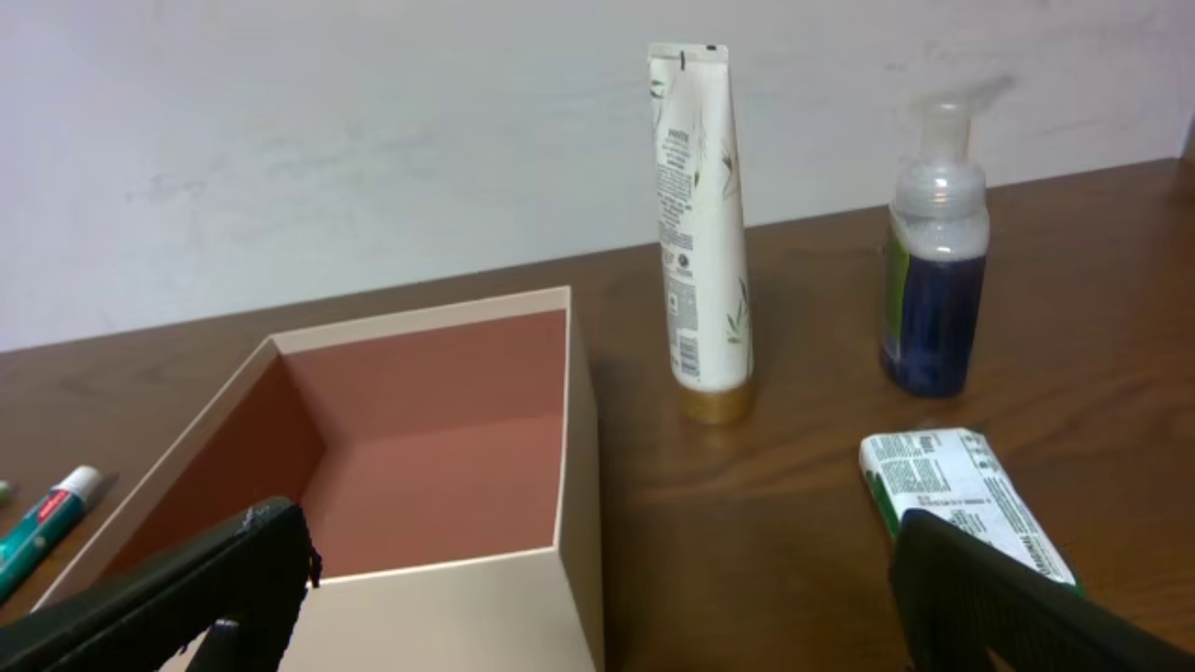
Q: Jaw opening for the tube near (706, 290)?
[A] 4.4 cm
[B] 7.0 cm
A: A
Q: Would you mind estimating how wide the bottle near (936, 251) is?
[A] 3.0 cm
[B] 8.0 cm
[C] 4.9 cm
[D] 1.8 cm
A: C
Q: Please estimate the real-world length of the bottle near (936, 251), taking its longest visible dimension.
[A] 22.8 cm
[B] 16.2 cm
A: B
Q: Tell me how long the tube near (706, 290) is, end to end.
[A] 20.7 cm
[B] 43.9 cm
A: A
